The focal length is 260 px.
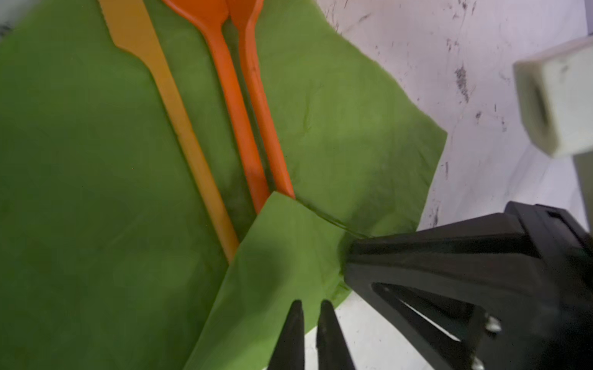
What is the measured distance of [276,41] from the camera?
12.4 centimetres

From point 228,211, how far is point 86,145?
0.054m

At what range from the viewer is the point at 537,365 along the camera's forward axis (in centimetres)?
8.8

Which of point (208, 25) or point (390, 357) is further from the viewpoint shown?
point (390, 357)

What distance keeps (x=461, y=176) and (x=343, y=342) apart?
7.02 inches

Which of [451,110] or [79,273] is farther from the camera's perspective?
[451,110]

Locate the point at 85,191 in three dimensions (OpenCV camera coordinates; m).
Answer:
(-0.073, 0.002, 0.095)

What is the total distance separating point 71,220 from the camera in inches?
3.70

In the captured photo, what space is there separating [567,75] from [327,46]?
100mm

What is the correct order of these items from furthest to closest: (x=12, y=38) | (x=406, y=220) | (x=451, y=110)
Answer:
(x=451, y=110) > (x=406, y=220) > (x=12, y=38)

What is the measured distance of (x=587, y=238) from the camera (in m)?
0.105

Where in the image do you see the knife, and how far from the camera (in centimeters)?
(160, 74), 10.2 centimeters

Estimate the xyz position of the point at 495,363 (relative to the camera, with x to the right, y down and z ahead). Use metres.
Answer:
(0.076, 0.063, 0.097)

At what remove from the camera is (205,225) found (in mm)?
112

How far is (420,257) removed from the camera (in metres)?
0.113

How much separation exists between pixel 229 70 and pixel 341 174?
0.074 meters

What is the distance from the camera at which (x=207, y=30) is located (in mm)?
107

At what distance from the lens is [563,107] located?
0.068 metres
